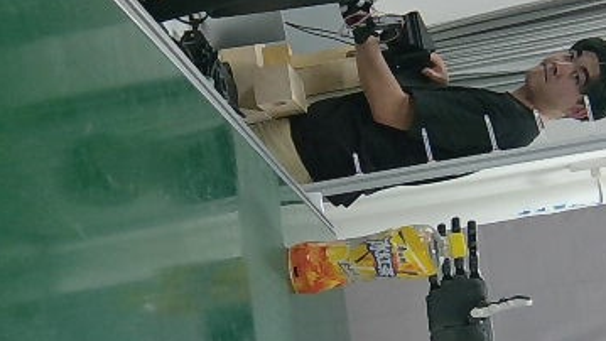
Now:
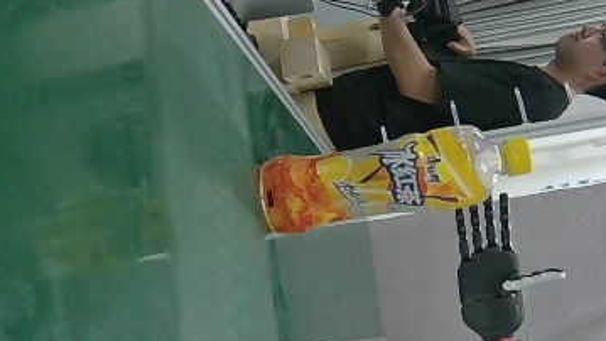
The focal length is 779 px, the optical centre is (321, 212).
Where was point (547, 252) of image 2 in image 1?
[519, 278]
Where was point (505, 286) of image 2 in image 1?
[473, 313]
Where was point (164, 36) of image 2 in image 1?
[102, 73]
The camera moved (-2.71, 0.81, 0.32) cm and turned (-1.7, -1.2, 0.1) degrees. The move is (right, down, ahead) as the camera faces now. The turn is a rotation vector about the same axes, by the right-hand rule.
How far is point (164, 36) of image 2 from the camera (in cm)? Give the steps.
In image 1: (102, 73)
Lens distortion: small
Corrected for the turn = (102, 73) rotated by (1.7, 1.2, -0.1) degrees = (118, 50)
Disparity in x = 118 - 164 = -46 px
Pixels from centre = 118 - 321 = -203 px
Depth = (focal length * move right - pixels from centre * move ahead) / disparity = (779 * (-2.71) - (-203) * 0.32) / (-46) = (-2111.09 - (-64.96)) / (-46) = -2046.13 / (-46) = 44.5 cm
